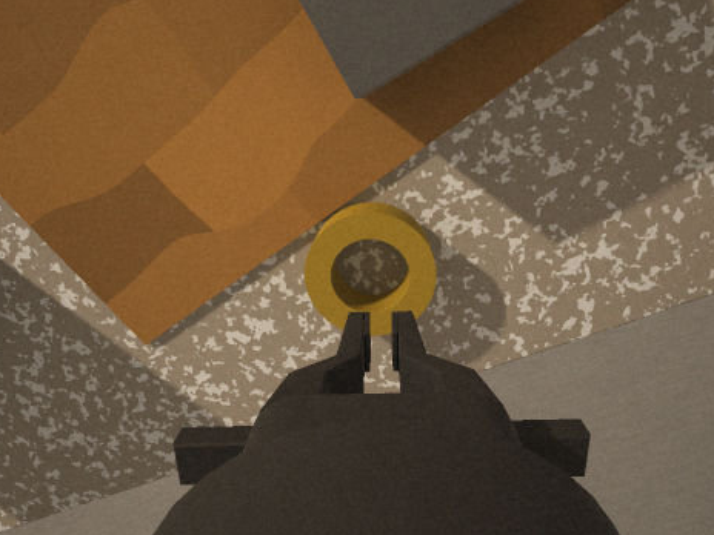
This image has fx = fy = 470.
Question: I want to know how far the spot at pixel (13, 231) is from the camera.
A. 213 mm B. 402 mm C. 113 mm
Answer: A. 213 mm

Question: How much distance separates the camera from the spot at pixel (513, 151)?
A. 284 mm B. 436 mm C. 185 mm D. 668 mm
Answer: C. 185 mm

Question: How much deeper does the spot at pixel (266, 237) sit in the image than the spot at pixel (559, 13)?
A. 73 mm B. 136 mm C. 39 mm
Answer: C. 39 mm

Question: Which has the lower depth value, the spot at pixel (654, 136) or the spot at pixel (83, 305)?
A. the spot at pixel (654, 136) B. the spot at pixel (83, 305)
Answer: A. the spot at pixel (654, 136)

